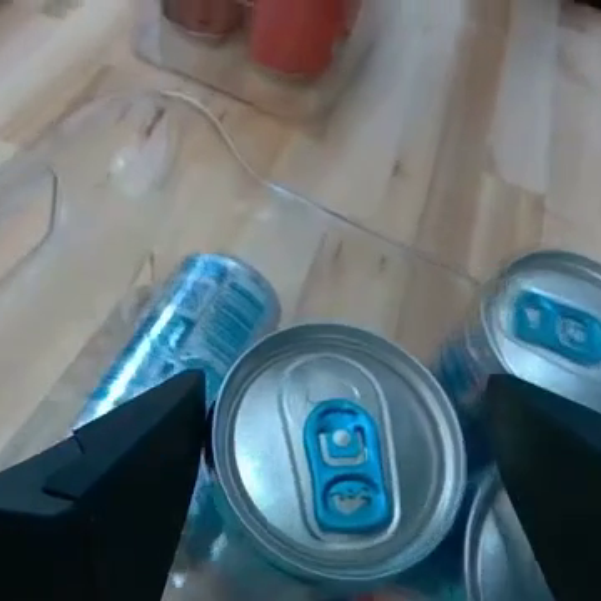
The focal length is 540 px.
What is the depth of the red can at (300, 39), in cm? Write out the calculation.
Real size ≈ 6.1 cm
Opposite edges: (251, 39), (344, 39)
Size in pixels = 344 - 251 = 93 px
Depth = focal length · real size / size in pixels = 540 · 6.1 / 93 = 35.4 cm
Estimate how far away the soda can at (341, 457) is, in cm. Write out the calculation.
Real size ≈ 4.9 cm
Opposite edges: (212, 473), (461, 444)
Size in pixels = √((461 - 212)² + (473 - 444)²) = 251 px
Depth = focal length · real size / size in pixels = 540 · 4.9 / 251 = 10.5 cm
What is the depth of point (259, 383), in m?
0.110
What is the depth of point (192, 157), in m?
0.319
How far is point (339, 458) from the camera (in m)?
0.104
